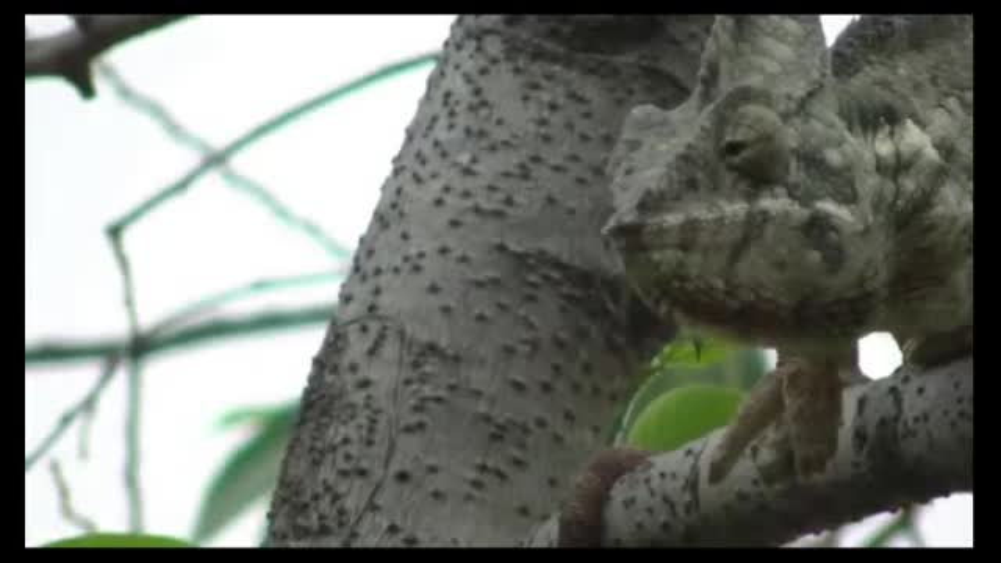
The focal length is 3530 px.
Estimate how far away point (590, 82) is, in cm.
99.7
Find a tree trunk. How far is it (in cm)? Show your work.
Location: (537, 316)
Edges: (493, 541), (599, 16)
Apparent size = sqrt((599 - 493)**2 + (541 - 16)**2) = 536 px
True size ~ 14.3 cm
Depth = focal length * true size / apparent size = 3530 * 14.3 / 536 = 94.2 cm
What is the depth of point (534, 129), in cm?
98.5
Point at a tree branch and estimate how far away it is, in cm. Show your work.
Location: (762, 487)
Edges: (527, 543), (972, 421)
Apparent size = sqrt((972 - 527)**2 + (543 - 421)**2) = 461 px
True size ~ 10.0 cm
Depth = focal length * true size / apparent size = 3530 * 10.0 / 461 = 76.6 cm
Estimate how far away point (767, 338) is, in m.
0.74
